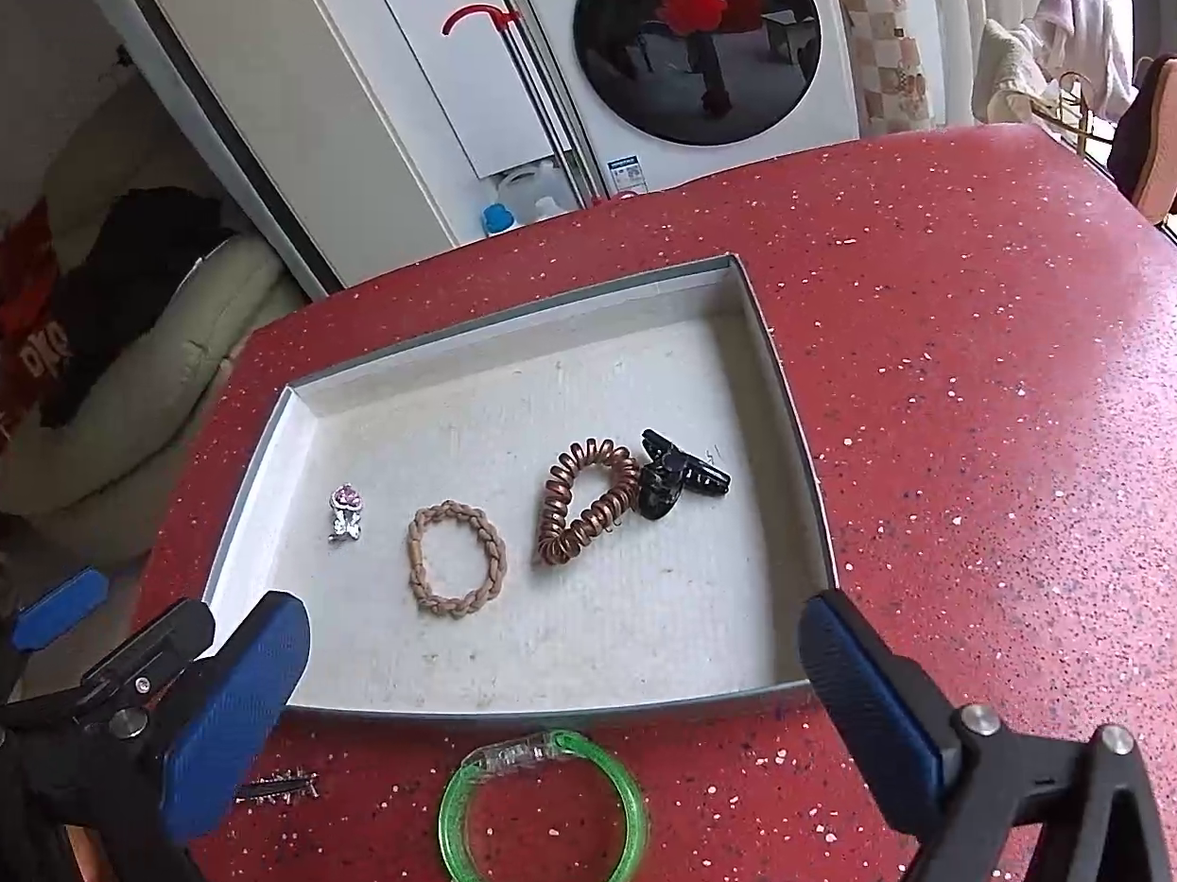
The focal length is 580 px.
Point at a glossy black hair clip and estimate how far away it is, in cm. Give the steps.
Location: (674, 466)
Endpoints: (641, 473), (731, 481)
Size in the image = sqrt((731 - 641)^2 + (481 - 473)^2) = 90 px
True size ≈ 3.6 cm
Distance from the camera = focal length * true size / size in the image = 580 * 3.6 / 90 = 23.2 cm
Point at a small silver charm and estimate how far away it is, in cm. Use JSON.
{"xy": [343, 501], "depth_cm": 29.3}
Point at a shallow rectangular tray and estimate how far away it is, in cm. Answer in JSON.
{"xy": [685, 607], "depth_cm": 20.5}
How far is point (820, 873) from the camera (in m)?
0.13
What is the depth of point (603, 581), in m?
0.23
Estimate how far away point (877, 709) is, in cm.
7.3
